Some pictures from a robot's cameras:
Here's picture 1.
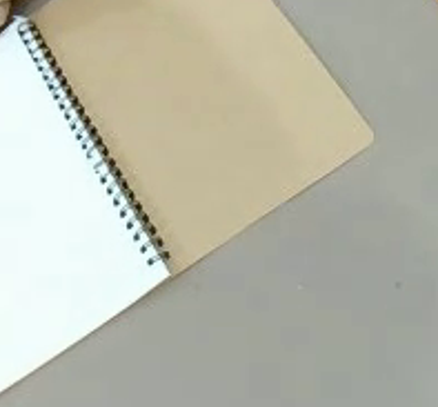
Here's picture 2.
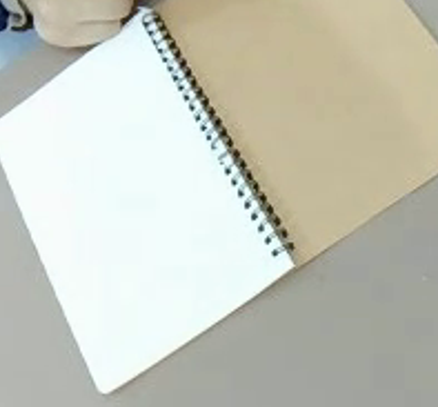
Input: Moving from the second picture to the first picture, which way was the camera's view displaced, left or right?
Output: right
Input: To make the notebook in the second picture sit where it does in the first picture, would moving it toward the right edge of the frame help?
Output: no
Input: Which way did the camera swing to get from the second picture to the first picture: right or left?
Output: right
